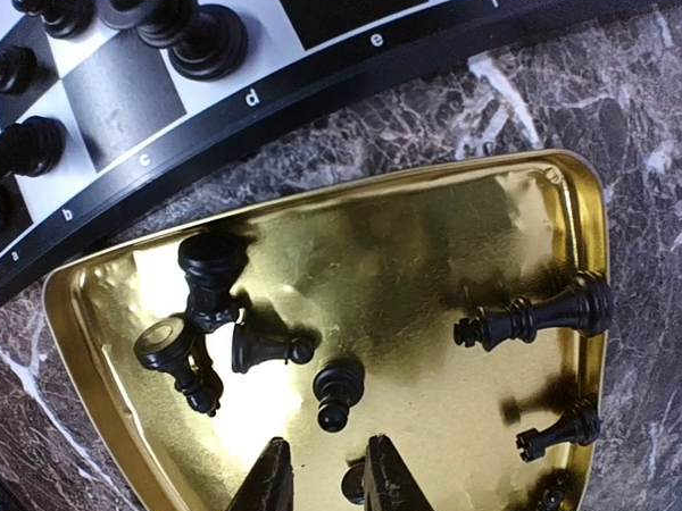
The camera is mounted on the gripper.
Input: Which of these two is further from the camera: pixel (429, 420), pixel (407, 508)?
Output: Pixel (429, 420).
Input: Quick one: depth of pixel (193, 318)?
Output: Around 10.9 cm.
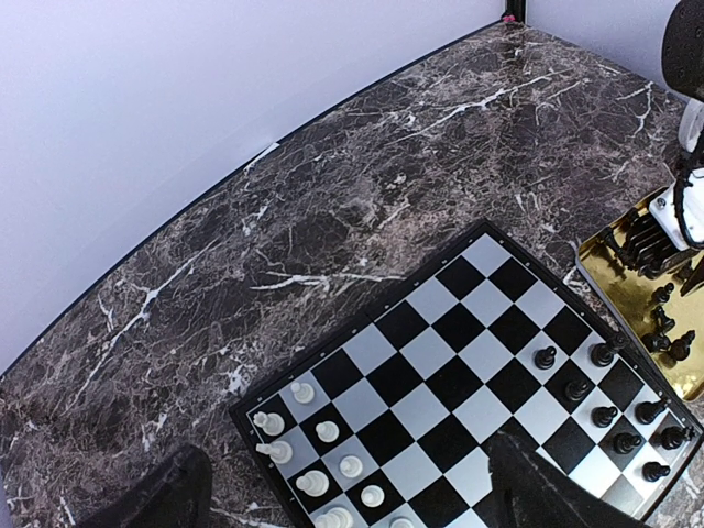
Input: Which of these two is further from the camera: pixel (212, 450), pixel (404, 481)?
Output: Pixel (212, 450).
Input: Quick one: depth of pixel (472, 483)?
Output: Around 21.7 cm.
